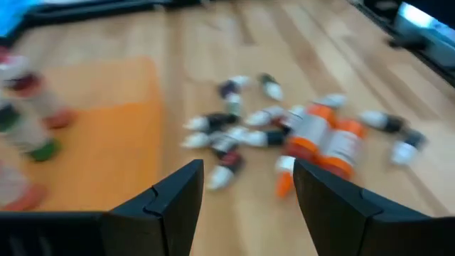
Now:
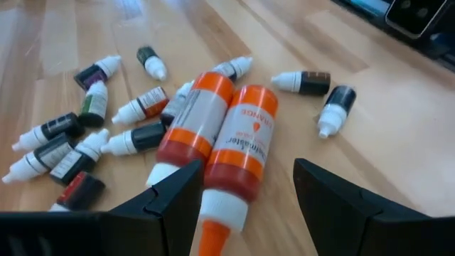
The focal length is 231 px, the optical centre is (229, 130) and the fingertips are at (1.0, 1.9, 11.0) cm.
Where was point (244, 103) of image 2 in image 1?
[346, 130]
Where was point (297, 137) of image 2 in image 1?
[373, 159]
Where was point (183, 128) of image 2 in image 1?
[305, 138]
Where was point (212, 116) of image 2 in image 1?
[323, 134]
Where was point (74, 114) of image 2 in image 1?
[224, 113]
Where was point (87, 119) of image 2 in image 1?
[234, 118]
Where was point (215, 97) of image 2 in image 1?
[325, 122]
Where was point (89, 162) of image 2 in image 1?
[237, 146]
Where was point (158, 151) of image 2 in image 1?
[284, 148]
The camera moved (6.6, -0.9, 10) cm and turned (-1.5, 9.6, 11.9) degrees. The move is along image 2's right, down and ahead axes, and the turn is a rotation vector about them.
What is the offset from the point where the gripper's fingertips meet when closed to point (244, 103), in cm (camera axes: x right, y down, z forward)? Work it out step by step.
In image 1: (346, 130)
Lens distortion: small
Without the rotation = (346, 130) rotated by (1.5, -9.6, -11.9) degrees = (298, 105)
Parallax in x = 298 - 244 = 54 px
Pixels from centre = 298 - 229 = 69 px
Depth = (focal length * move right - pixels from centre * move ahead) / parallax = (231 * 6.6 - 69 * 10) / 54 = (1524.6 - 690) / 54 = 834.6 / 54 = 15.5 cm
Right of the camera = (x - centre x) * depth / focal length = (244 - 229) * 15.5 / 231 = 1.0 cm
Down from the camera = (y - centre y) * depth / focal length = (103 - 130) * 15.5 / 231 = -1.8 cm
From the fingertips = (right, down, depth) - fingertips = (1.0, -1.8, 15.5) - (1.0, 1.9, 11.0) = (0.0, -3.7, 4.5) cm
Between the fingers? no
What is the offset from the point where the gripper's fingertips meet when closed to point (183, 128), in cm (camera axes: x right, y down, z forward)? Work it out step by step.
In image 1: (305, 138)
Lens distortion: small
Without the rotation = (305, 138) rotated by (1.5, -9.6, -11.9) degrees = (264, 120)
Parallax in x = 264 - 183 = 81 px
Pixels from centre = 264 - 229 = 35 px
Depth = (focal length * move right - pixels from centre * move ahead) / parallax = (231 * 6.6 - 35 * 10) / 81 = (1524.6 - 350) / 81 = 1174.6 / 81 = 14.5 cm
Right of the camera = (x - centre x) * depth / focal length = (183 - 229) * 14.5 / 231 = -2.9 cm
Down from the camera = (y - centre y) * depth / focal length = (128 - 130) * 14.5 / 231 = -0.1 cm
From the fingertips = (right, down, depth) - fingertips = (-2.9, -0.1, 14.5) - (1.0, 1.9, 11.0) = (-3.9, -2.0, 3.5) cm
Between the fingers? no
